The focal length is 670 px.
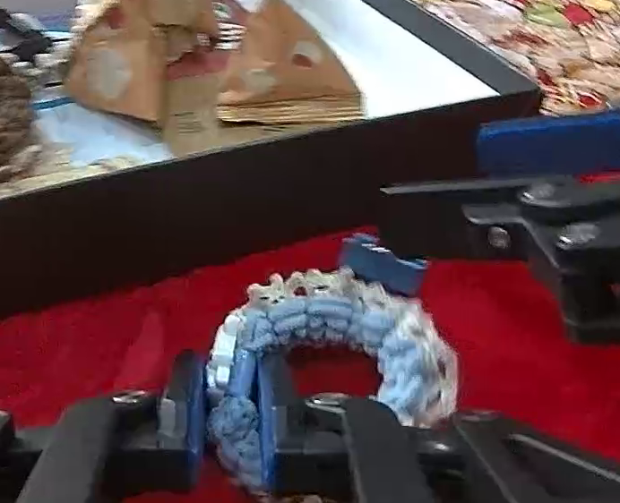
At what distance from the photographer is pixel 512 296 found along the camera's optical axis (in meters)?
0.211

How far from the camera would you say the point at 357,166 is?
0.209 metres

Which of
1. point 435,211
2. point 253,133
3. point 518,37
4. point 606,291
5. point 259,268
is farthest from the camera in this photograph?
point 518,37

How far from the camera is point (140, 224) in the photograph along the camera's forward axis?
18.3 centimetres

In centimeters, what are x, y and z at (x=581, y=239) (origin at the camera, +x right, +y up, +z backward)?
(4.9, 0.2, -11.3)

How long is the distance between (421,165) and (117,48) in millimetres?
119

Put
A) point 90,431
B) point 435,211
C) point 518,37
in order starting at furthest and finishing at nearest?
1. point 518,37
2. point 435,211
3. point 90,431

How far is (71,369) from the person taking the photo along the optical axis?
17.1 cm

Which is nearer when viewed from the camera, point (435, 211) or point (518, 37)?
point (435, 211)

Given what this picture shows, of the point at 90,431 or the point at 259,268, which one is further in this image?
the point at 259,268

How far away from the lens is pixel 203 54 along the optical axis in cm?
30.3

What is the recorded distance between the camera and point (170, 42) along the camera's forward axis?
290 mm

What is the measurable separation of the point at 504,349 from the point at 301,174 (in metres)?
0.081

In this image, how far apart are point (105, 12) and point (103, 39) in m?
0.011

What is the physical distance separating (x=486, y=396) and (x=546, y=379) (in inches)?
0.84

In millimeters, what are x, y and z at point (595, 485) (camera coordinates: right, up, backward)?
(39, -31, -79)

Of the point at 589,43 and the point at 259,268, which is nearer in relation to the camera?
the point at 259,268

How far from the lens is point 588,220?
4.73 inches

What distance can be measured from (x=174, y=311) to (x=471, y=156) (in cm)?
11.8

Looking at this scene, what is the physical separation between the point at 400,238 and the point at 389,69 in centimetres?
16.7

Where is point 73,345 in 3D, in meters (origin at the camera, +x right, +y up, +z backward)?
(-0.065, -0.027, -0.177)

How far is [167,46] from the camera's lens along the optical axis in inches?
11.45

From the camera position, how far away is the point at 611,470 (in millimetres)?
80
